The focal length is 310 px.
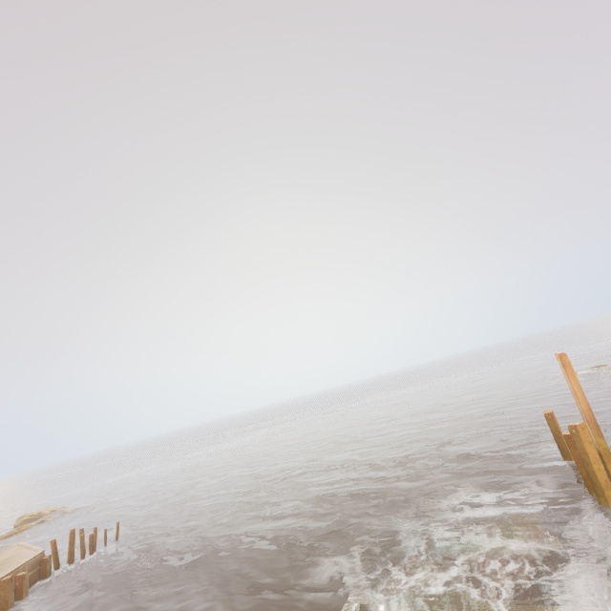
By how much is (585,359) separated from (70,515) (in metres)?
82.8

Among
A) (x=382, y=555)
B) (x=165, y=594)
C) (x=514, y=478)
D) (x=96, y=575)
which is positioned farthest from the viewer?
(x=96, y=575)

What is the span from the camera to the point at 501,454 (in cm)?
2039

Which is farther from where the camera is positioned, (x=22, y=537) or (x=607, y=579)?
(x=22, y=537)

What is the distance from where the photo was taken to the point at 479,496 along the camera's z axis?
15.5m

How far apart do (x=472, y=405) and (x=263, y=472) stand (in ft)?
93.2

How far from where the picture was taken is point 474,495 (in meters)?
15.9

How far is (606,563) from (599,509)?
3.15m

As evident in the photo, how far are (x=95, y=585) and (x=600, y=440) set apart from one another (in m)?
25.8

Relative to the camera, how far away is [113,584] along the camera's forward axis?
16.8 m

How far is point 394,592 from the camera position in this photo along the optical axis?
9.68m

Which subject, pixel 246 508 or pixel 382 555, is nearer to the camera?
pixel 382 555

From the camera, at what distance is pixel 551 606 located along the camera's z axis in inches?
294

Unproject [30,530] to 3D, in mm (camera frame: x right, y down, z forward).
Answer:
(-30371, 24792, 33688)

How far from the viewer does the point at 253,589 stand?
12844 mm

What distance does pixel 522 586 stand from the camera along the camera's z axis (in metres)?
8.43

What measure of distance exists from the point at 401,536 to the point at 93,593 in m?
16.7

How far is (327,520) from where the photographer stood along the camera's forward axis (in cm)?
1750

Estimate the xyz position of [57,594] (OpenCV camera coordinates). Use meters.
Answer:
(-14.15, 16.50, 17.45)

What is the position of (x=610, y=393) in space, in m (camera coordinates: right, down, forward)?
(28.11, 8.14, 28.16)

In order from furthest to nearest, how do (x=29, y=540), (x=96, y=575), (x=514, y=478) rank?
(x=29, y=540)
(x=96, y=575)
(x=514, y=478)

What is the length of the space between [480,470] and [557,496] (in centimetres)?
545

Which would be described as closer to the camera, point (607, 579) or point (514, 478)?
point (607, 579)
